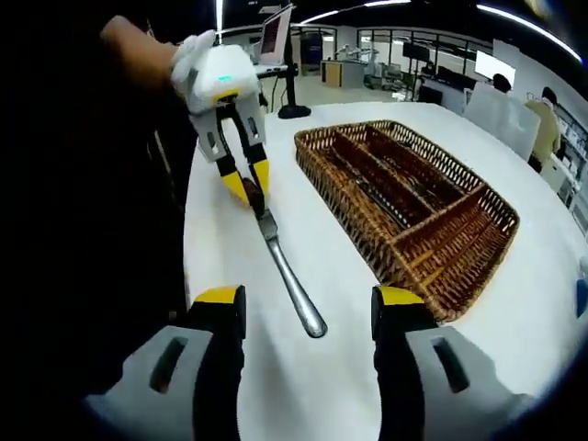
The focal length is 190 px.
What's nearer the camera in this picture, the basket @ <344, 207> or point <267, 41>?

basket @ <344, 207>

I need the actual distance from point <425, 114> to the utensil @ <287, 271>, not the on-screen one. Give it in inches. Just the number.

32.0

The utensil @ <287, 271> closer than 5.8 inches to the lens? Return a boolean.

false

Estimate how far from the lens point <195, 258> is. Give it in inches. Just the number.

8.3

Depth of point <196, 323> from the viewer (inches)? Just the number.

2.5

please estimate depth for point <347, 59>
Give it in inches. Just the number.

167.1

